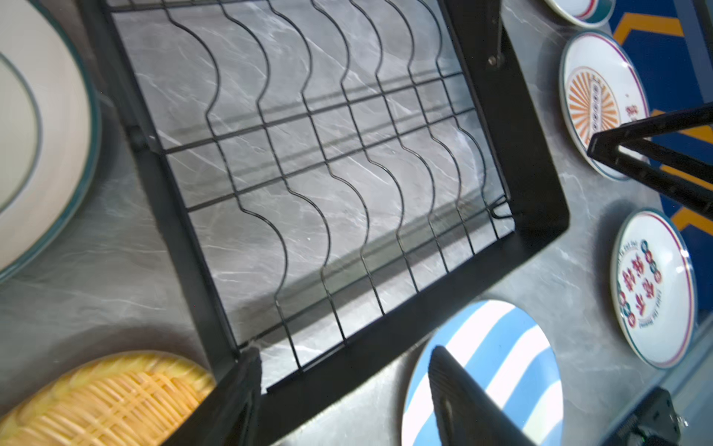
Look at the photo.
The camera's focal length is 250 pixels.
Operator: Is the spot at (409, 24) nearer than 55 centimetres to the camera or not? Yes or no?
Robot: yes
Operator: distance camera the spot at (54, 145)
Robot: 15 centimetres.
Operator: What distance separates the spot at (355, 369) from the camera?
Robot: The depth is 18 centimetres.
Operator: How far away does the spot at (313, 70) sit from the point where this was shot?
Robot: 21 centimetres, roughly.
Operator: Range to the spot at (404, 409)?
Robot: 22 centimetres from the camera.
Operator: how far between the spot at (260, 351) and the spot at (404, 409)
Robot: Approximately 14 centimetres.
